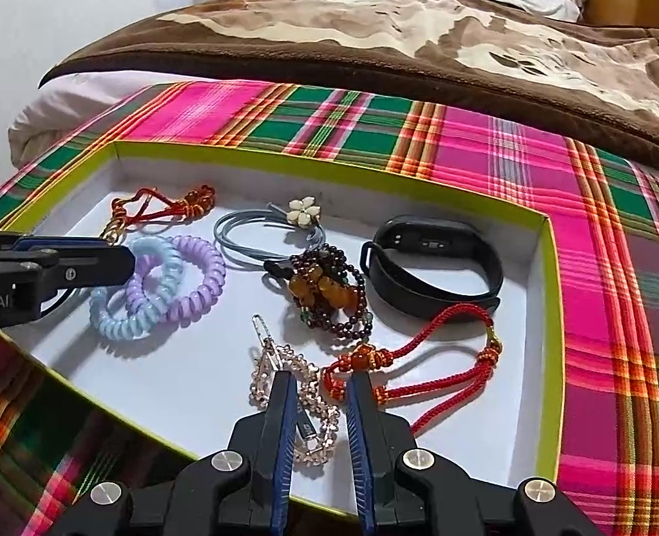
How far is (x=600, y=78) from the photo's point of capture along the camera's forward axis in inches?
28.76

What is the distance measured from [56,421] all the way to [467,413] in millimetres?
171

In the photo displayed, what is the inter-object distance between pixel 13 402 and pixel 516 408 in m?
0.224

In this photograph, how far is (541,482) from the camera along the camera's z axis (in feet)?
0.215

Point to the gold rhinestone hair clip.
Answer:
(306,404)

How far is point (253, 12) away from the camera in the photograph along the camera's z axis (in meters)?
0.798

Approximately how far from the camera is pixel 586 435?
0.126m

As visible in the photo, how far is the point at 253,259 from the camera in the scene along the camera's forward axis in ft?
0.633

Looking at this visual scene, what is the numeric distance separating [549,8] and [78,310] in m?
2.406

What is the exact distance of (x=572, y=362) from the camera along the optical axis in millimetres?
150

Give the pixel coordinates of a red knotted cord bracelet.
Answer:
(424,361)

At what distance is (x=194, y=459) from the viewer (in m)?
0.097

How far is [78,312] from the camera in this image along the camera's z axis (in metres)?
0.170

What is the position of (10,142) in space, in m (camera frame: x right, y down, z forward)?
(-0.674, -0.278, 0.610)

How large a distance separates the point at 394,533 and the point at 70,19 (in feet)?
5.867

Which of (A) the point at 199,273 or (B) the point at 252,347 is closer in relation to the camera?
(B) the point at 252,347

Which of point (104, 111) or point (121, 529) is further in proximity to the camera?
point (104, 111)

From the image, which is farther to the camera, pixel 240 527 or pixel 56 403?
pixel 56 403

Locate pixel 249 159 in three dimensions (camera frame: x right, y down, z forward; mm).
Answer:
(-44, -61, 214)
